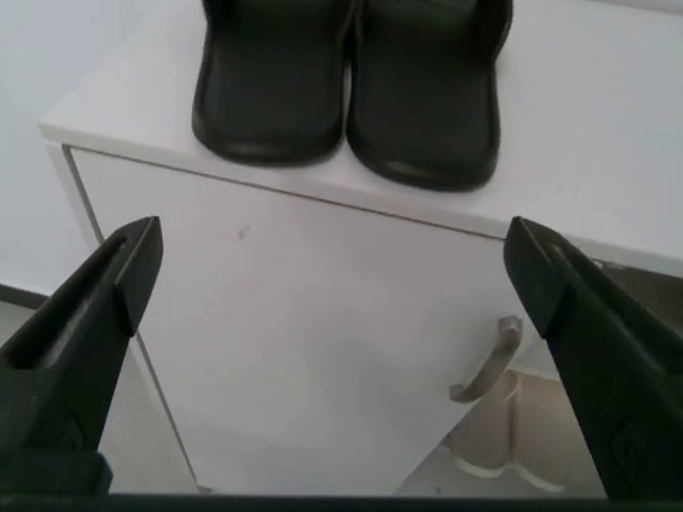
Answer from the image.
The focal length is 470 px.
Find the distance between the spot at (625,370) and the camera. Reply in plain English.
It's roughly 8.4 centimeters from the lens.

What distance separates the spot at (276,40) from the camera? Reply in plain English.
Approximately 26.0 centimeters.

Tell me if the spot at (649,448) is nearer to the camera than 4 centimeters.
nope

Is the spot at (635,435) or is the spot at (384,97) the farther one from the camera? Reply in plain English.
The spot at (384,97) is the more distant one.

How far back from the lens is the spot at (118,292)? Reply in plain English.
Roughly 9.7 centimeters.

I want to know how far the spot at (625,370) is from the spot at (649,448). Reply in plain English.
Close to 1.3 centimeters.

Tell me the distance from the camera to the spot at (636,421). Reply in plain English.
Roughly 8.1 centimeters from the viewpoint.

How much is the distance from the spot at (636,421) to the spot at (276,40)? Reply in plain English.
Approximately 24.8 centimeters.

